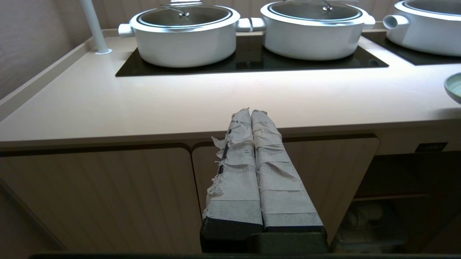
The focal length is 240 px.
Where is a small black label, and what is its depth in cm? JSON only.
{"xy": [426, 146], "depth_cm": 55.3}
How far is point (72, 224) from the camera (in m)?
0.638
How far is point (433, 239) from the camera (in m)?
0.875
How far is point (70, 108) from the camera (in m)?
0.550
